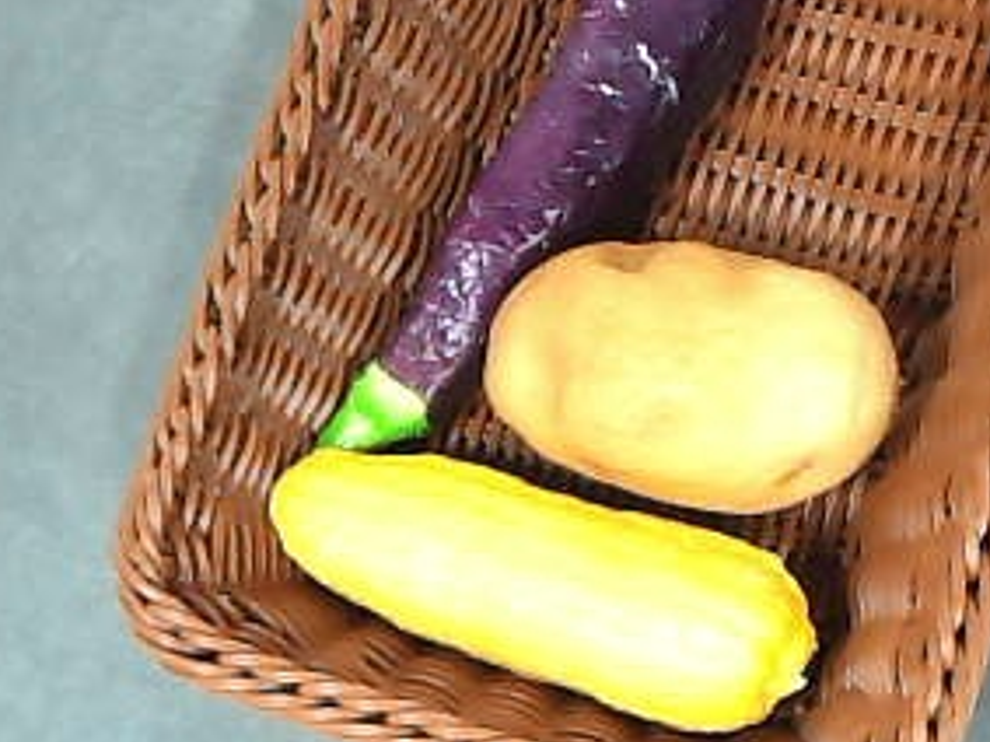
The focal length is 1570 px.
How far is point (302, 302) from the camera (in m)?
0.380
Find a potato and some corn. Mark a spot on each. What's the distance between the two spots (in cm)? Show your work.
Potato: at (694, 372), depth ≈ 33.8 cm
Corn: at (662, 617), depth ≈ 34.8 cm
Difference in the image plane ≈ 5.3 cm
Depth difference = 34.8 − 33.8 = 1.0 cm
Distance = √(difference in the image plane² + depth difference²) = √(5.3² + 1.0²) = 5.4 cm
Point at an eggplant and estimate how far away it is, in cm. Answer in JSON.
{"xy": [662, 33], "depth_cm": 36.9}
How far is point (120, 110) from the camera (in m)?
0.447
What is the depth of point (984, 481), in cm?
33.2
